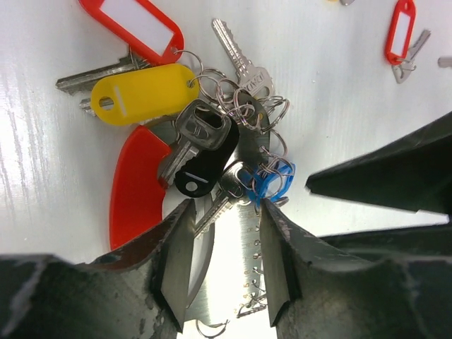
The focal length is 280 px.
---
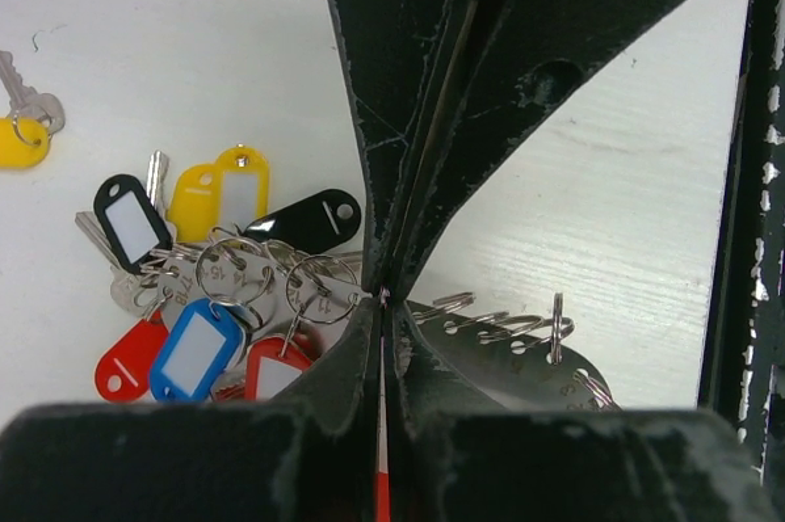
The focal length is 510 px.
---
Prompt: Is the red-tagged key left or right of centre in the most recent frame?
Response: Left.

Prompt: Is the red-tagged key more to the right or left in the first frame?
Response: Left.

